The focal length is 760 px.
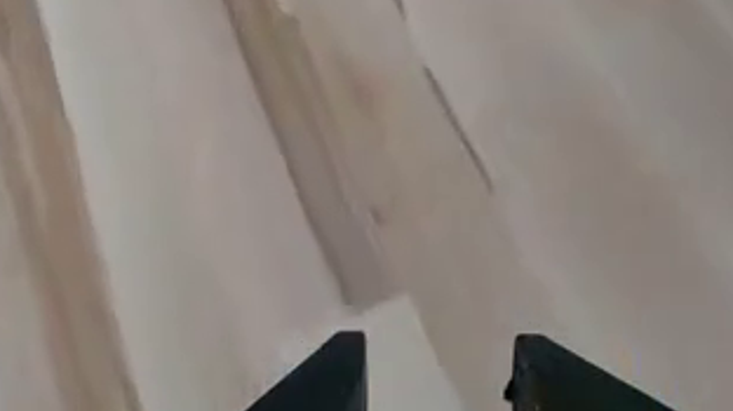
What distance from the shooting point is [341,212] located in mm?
245

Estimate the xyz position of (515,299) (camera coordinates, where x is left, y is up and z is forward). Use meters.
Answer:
(-0.044, -0.028, 0.223)

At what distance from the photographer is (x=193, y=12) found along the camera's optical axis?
295mm

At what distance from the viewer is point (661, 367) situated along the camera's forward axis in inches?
8.19

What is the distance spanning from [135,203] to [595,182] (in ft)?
0.494

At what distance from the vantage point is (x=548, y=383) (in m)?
0.088

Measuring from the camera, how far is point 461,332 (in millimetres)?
221

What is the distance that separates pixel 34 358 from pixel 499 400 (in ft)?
0.475

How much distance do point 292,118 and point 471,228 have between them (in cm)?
7.4

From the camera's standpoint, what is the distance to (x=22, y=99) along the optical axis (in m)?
0.289

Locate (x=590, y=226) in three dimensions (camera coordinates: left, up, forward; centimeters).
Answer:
(-6.8, -0.7, 22.9)

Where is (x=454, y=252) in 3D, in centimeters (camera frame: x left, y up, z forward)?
(-2.7, -1.5, 23.2)

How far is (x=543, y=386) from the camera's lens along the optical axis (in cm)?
8.9

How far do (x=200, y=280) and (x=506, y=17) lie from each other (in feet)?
0.451

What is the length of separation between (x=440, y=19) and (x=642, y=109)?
0.252 ft

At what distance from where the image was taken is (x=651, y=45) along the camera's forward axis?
0.832 ft

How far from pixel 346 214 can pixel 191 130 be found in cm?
6.7

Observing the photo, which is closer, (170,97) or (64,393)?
(64,393)

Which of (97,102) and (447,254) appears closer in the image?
(447,254)

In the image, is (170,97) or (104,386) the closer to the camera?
(104,386)

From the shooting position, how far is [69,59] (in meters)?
0.294
